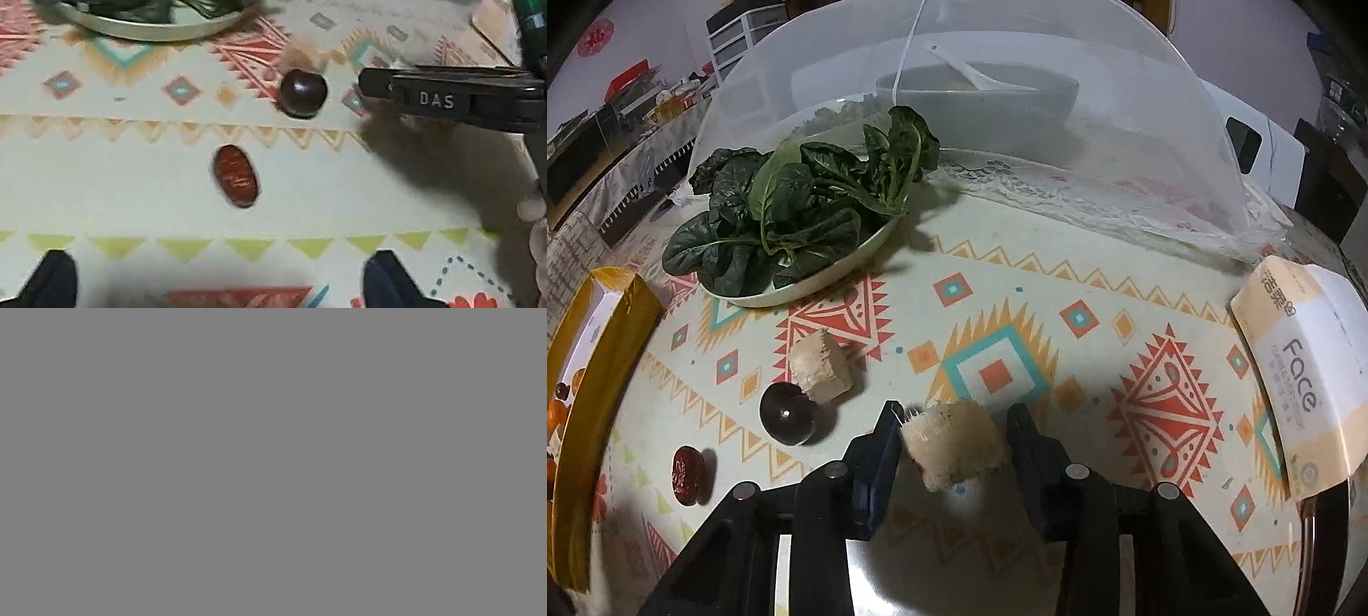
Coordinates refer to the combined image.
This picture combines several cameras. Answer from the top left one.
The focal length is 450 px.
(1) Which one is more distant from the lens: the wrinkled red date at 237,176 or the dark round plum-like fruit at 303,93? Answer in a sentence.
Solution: For the wrinkled red date at 237,176 versus the dark round plum-like fruit at 303,93, the deeper object is the dark round plum-like fruit.
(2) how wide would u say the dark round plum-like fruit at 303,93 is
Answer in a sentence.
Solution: The dark round plum-like fruit at 303,93 has a width of 3.0cm.
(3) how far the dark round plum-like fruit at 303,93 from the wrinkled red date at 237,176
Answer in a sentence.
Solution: Going straight from the dark round plum-like fruit at 303,93 to the wrinkled red date at 237,176 covers 7.3cm.
